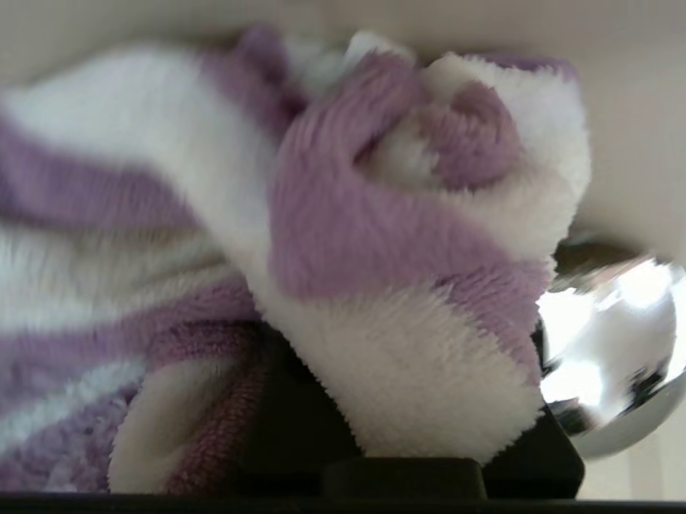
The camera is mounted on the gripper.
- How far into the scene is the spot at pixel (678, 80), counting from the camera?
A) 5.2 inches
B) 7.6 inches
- A) 5.2 inches
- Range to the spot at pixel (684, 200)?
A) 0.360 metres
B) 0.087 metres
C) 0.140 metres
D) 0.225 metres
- C) 0.140 metres
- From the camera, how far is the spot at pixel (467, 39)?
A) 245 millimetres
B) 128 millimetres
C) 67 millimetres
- B) 128 millimetres
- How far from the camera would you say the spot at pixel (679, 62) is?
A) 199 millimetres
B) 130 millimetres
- B) 130 millimetres
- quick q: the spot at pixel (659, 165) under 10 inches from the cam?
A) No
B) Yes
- B) Yes
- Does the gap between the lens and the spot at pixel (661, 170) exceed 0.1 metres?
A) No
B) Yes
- B) Yes
